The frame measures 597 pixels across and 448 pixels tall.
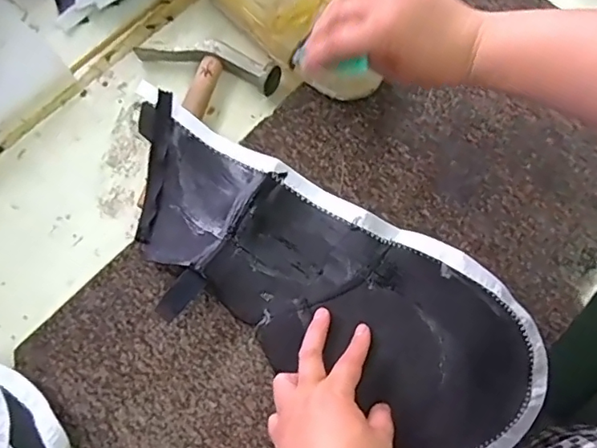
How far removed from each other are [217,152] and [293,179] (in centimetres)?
8.2

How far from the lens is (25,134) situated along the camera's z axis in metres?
0.565

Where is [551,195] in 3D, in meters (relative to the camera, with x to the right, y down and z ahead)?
(0.239, -0.027, 0.482)

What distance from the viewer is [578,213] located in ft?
1.557

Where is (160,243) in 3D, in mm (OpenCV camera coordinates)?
(-121, 18, 476)

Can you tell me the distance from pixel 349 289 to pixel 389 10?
227mm

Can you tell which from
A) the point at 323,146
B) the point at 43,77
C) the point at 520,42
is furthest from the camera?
the point at 43,77

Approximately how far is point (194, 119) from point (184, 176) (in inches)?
2.32

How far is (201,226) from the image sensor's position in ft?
1.598

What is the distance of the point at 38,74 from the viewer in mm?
575

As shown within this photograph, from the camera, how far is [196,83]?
0.539 m

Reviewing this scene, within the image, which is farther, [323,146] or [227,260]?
[323,146]

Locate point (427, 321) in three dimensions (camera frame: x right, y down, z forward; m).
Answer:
(0.113, 0.086, 0.450)

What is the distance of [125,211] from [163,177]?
5.4cm

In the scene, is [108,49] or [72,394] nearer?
[72,394]

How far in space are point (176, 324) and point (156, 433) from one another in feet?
0.302

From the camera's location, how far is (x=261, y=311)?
46.5 cm

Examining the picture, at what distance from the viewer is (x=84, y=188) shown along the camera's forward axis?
0.540 meters

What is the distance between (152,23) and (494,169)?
0.395 metres

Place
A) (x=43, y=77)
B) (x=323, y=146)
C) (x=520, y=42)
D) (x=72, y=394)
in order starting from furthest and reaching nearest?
(x=43, y=77)
(x=323, y=146)
(x=72, y=394)
(x=520, y=42)

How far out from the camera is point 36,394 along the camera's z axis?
443mm

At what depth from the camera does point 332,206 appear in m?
0.485

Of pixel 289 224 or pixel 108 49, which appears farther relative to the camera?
pixel 108 49
